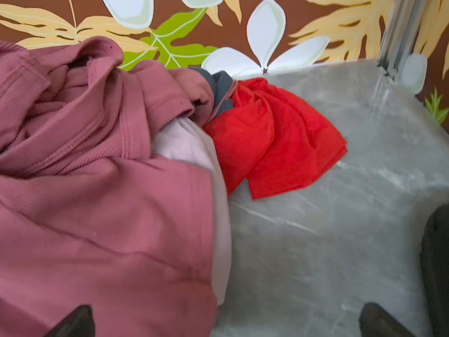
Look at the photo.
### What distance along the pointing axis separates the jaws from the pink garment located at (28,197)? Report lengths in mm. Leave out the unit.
53

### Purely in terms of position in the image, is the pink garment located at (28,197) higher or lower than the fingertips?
higher

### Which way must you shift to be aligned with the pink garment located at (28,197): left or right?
left

